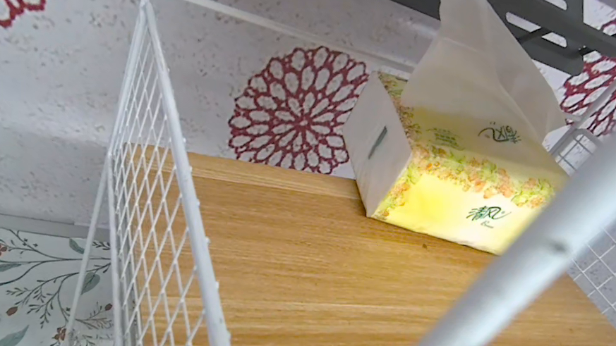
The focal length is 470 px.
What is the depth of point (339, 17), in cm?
44.8
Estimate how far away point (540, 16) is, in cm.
35.3
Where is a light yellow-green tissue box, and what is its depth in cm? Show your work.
Location: (459, 179)
Opposite edges: (426, 233), (468, 117)
Apparent size = √((468 - 426)² + (233 - 117)²) = 123 px
Actual size ≈ 6.2 cm
Depth = focal length × actual size / apparent size = 470 × 6.2 / 123 = 23.7 cm
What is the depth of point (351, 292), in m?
0.213
